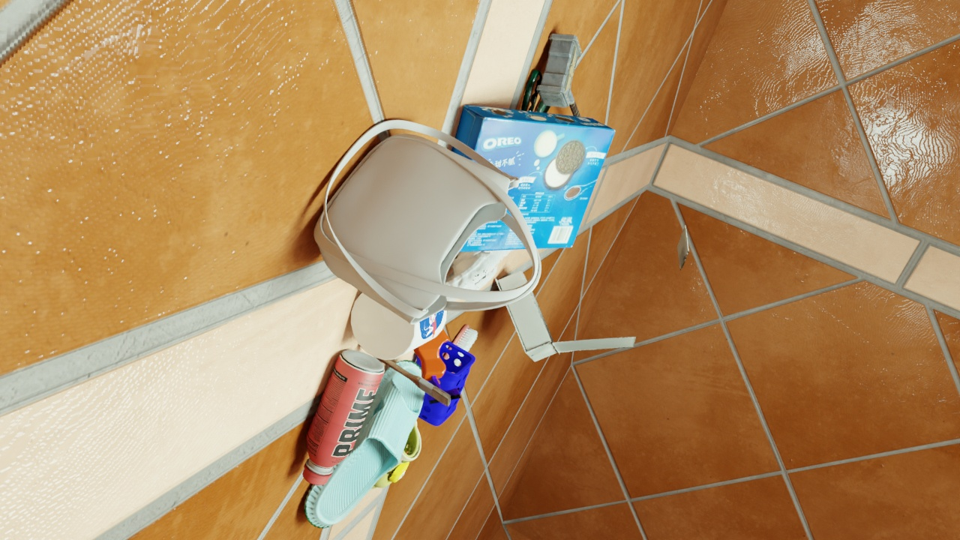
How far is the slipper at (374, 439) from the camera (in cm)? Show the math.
Edge pixels: (414, 383), (320, 527)
Physical size parallel to the image plane ≈ 25.6 cm
Size in the image = √((414 − 320)² + (527 − 383)²) = 172 px
Focal length ≈ 690 px
Depth = focal length × physical size / size in the image = 690 × 25.6 / 172 = 102.7 cm
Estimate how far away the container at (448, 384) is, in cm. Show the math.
Edge pixels: (460, 347), (429, 424)
Physical size parallel to the image plane ≈ 14.2 cm
Size in the image = √((460 − 429)² + (424 − 347)²) = 83 px
Depth = focal length × physical size / size in the image = 690 × 14.2 / 83 = 118.0 cm
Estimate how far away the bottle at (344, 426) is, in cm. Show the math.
Edge pixels: (365, 353), (313, 485)
Physical size parallel to the image plane ≈ 18.2 cm
Size in the image = √((365 − 313)² + (485 − 353)²) = 142 px
Depth = focal length × physical size / size in the image = 690 × 18.2 / 142 = 88.4 cm
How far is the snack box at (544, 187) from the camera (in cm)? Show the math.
Edge pixels: (455, 137), (613, 137)
Physical size parallel to the image plane ≈ 22.4 cm
Size in the image = 613 − 455 = 158 px
Depth = focal length × physical size / size in the image = 690 × 22.4 / 158 = 97.8 cm
